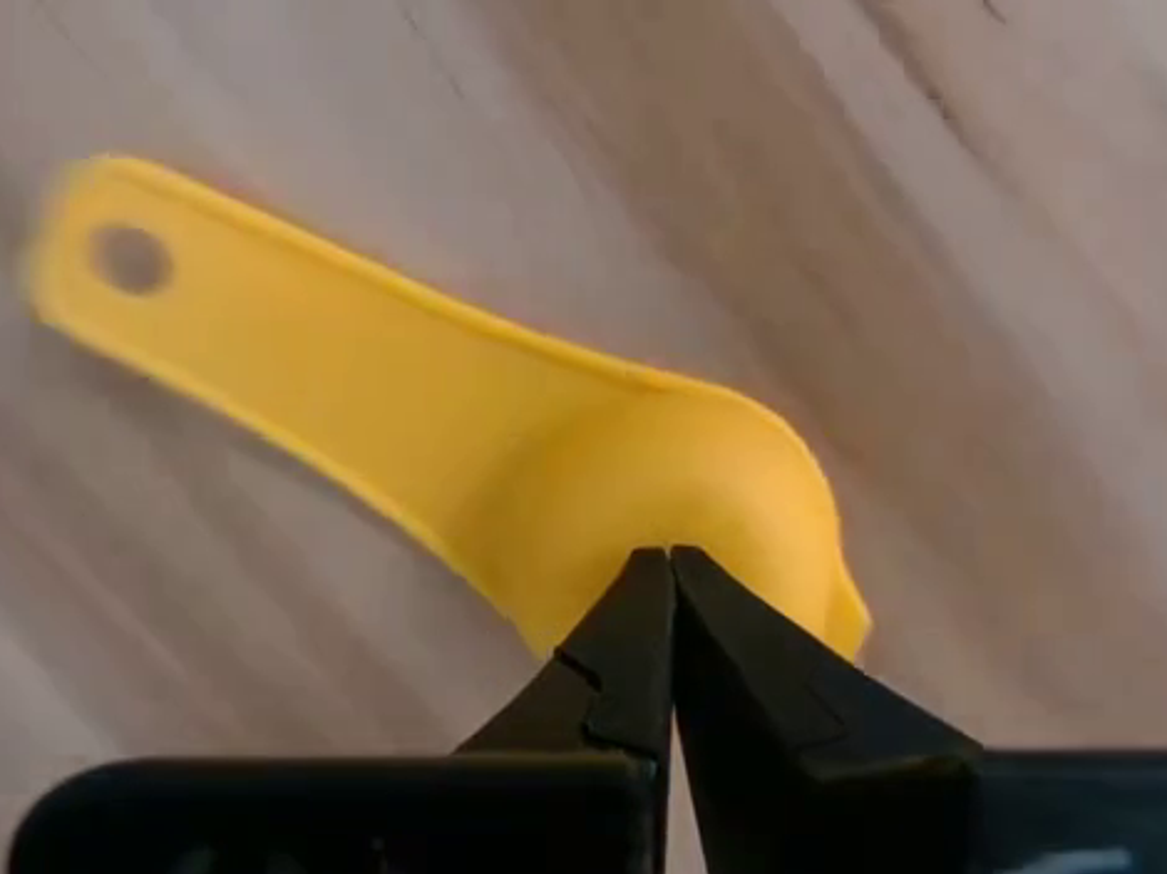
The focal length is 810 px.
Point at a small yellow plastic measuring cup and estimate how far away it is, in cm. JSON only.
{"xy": [549, 458], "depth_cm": 11.1}
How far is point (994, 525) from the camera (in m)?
0.111
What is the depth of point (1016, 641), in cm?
11.5
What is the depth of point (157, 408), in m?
0.112
